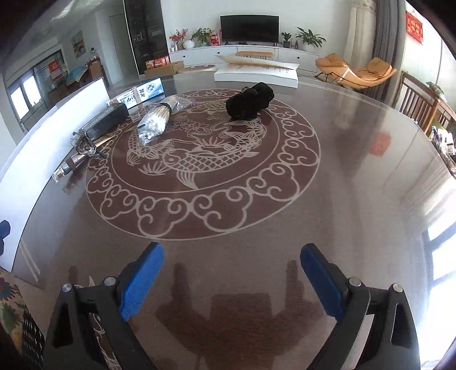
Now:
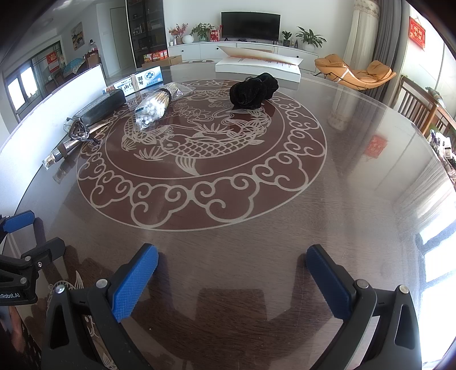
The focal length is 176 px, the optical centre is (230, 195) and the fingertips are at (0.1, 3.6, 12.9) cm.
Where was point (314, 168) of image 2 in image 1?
[306, 177]
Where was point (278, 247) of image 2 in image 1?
[271, 253]
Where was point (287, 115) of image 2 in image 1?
[283, 125]
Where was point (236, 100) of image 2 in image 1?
[232, 113]
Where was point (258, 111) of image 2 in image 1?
[254, 122]
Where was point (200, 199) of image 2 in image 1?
[199, 211]
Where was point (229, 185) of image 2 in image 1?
[225, 197]
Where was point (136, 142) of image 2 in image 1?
[140, 156]
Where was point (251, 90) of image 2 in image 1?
[246, 102]
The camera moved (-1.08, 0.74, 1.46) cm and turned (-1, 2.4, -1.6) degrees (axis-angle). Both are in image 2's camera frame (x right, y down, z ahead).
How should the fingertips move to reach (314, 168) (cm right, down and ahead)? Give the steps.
In image 1: (306, 177)
Lens distortion: too large to triangulate
Estimated depth ≈ 16.3 cm
Right of the camera ≈ 8.5 cm
Down from the camera ≈ -2.8 cm
From the fingertips = (right, down, depth) - fingertips = (8.5, -2.8, 16.3) - (0.1, 3.6, 12.9) = (8.4, -6.4, 3.4) cm
Is that point where the fingertips would close? no
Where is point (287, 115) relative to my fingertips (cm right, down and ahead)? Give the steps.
In image 1: (283, 125)
Lens distortion: too large to triangulate
Estimated depth ≈ 22.2 cm
Right of the camera ≈ 8.1 cm
Down from the camera ≈ -11.3 cm
From the fingertips = (right, down, depth) - fingertips = (8.1, -11.3, 22.2) - (0.1, 3.6, 12.9) = (8.0, -14.9, 9.3) cm
Is that point where the fingertips would close? no
